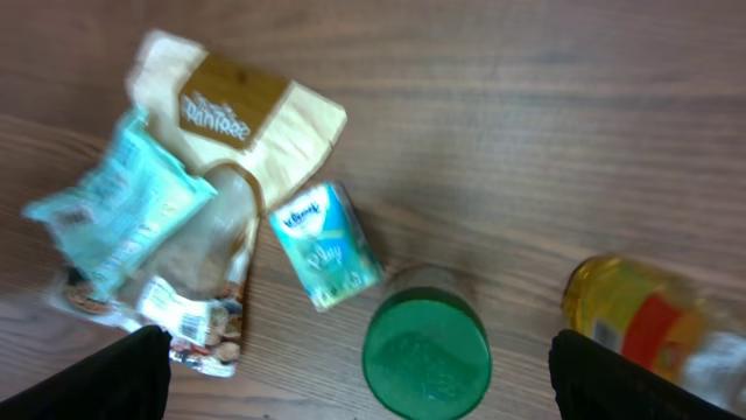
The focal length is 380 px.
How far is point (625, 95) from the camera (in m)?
0.245
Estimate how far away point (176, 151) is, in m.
0.265
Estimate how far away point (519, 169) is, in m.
0.258
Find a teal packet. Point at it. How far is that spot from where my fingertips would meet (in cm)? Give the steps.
Where the fingertips would meet: pixel (368, 347), depth: about 9.5 cm
Teal packet: pixel (315, 223), depth: about 25.4 cm
Ahead = object depth - fingertip depth = 25.4 - 9.5 = 15.9 cm
Right of the fingertips: about -3.6 cm
Down from the fingertips: about -2.5 cm
Straight-line distance = sqrt(ahead^2 + right^2 + down^2) = sqrt(15.9^2 + (-3.6)^2 + (-2.5)^2) = 16.5 cm
